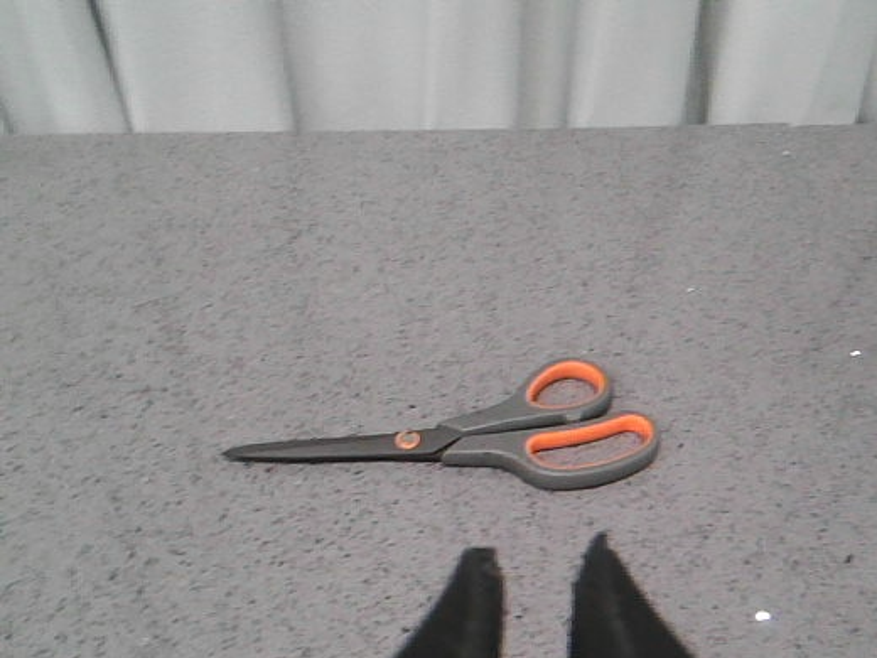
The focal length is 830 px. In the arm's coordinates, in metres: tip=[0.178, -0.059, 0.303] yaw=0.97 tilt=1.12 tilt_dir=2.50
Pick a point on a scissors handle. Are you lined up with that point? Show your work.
Scissors handle: at (511, 451)
Where the gripper would land if lowered straight down: below the image
Offset right in the image ≈ 0.012 m
Offset up in the image ≈ 0.181 m
Image right, in the arm's axes = (cos(yaw), sin(yaw)) = (cos(0.97), sin(0.97)) = (0.565, 0.825)
Image up, in the arm's axes = (-sin(yaw), cos(yaw)) = (-0.825, 0.565)
Move = offset right × image right + offset up × image up = 0.012 × (0.565, 0.825) + 0.181 × (-0.825, 0.565) = (-0.143, 0.112) m
New position = tip + move = (0.178, -0.059) + (-0.143, 0.112) = (0.035, 0.053) m
Length of the move = √((-0.143)² + 0.112²) = 0.182 m
Lined up (within 0.02 m)? 0.182 ≥ 0.02, so no
